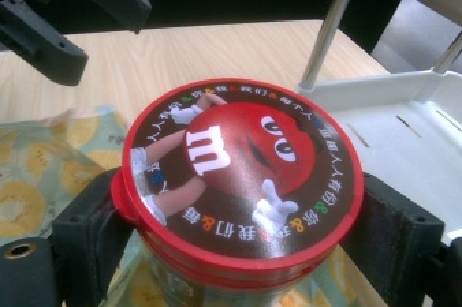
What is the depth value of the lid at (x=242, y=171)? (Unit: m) Somewhere near 0.063 meters.
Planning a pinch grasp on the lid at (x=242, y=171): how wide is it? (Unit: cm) The lid at (x=242, y=171): about 5.2 centimeters.
